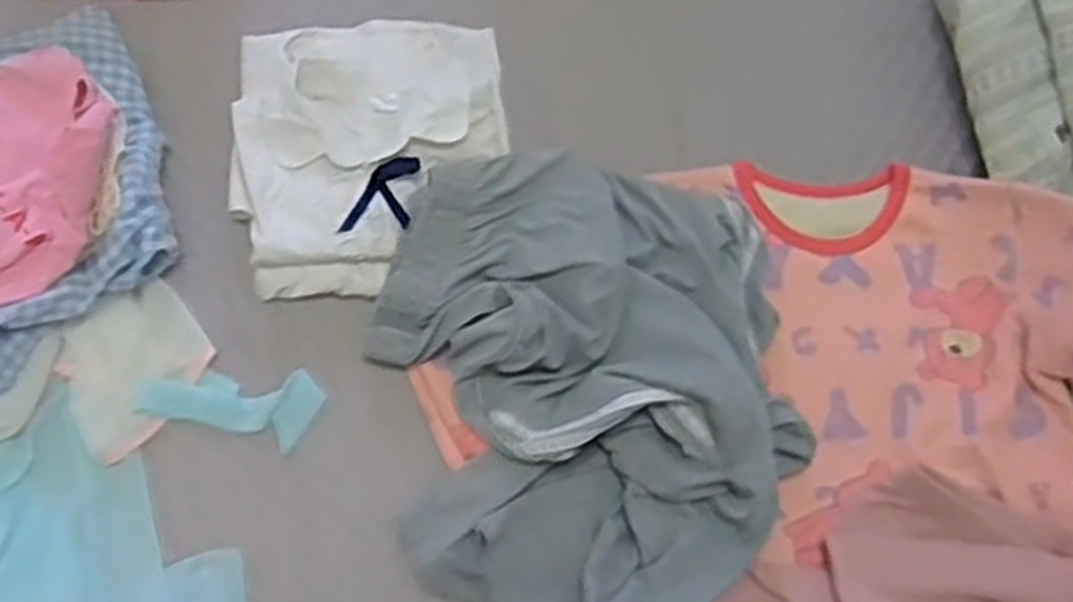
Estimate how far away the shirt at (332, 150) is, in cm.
92.0
